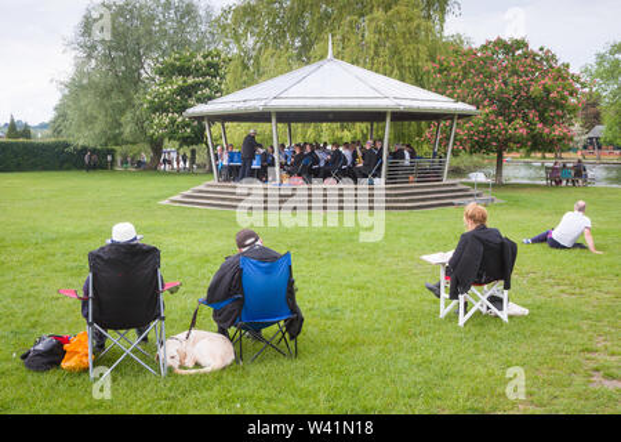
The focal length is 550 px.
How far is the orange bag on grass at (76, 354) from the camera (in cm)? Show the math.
Edge pixels: (79, 332), (79, 371)
Real span ≈ 36.2 cm
Span in pixels = 371 - 332 = 39 px
Distance from the camera = focal length × real span / span in pixels = 550 × 36.2 / 39 = 510.5 cm
